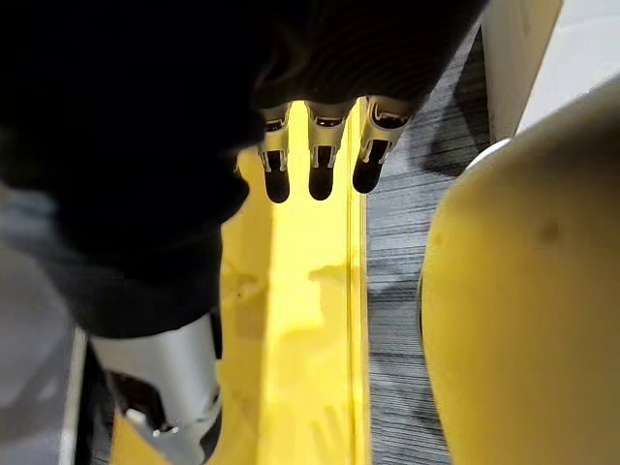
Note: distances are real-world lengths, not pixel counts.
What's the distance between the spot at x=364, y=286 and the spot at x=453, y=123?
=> 14.8 inches
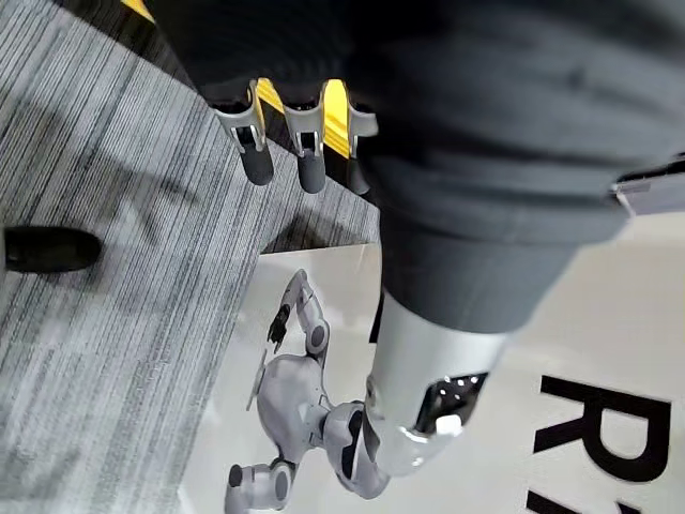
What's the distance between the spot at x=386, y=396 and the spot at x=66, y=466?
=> 25.2 inches
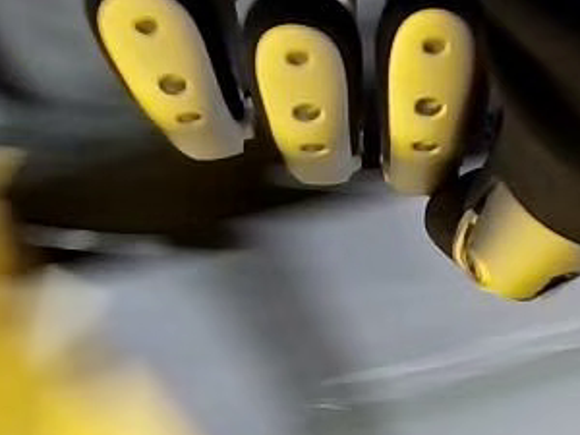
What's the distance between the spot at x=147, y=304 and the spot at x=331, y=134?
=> 4.2 inches
